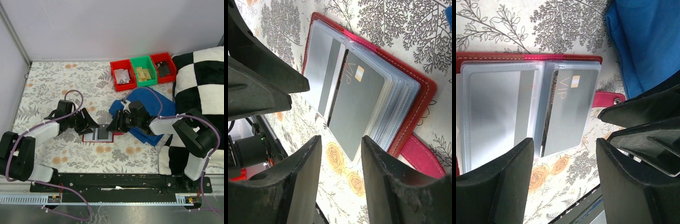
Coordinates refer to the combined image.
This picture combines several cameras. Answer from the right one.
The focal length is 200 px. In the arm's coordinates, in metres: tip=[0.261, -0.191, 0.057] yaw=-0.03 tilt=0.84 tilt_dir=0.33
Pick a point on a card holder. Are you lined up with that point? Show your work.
Card holder: pixel (500, 112)
Spot straight below the gripper: (534, 119)
Error right in the picture ≈ -0.029 m
Error up in the picture ≈ 0.021 m
Picture right, in the arm's axes = (cos(yaw), sin(yaw)) = (cos(-0.03), sin(-0.03)) = (1.000, -0.030)
Picture up, in the arm's axes = (-sin(yaw), cos(yaw)) = (0.030, 1.000)
Move = error right × picture right + error up × picture up = -0.029 × (1.000, -0.030) + 0.021 × (0.030, 1.000) = (-0.028, 0.022) m
New position = tip + move = (0.261, -0.191) + (-0.028, 0.022) = (0.233, -0.169) m
Distance to move = √((-0.028)² + 0.022²) = 0.036 m
Lined up (within 0.02 m)? 0.036 ≥ 0.02, so no
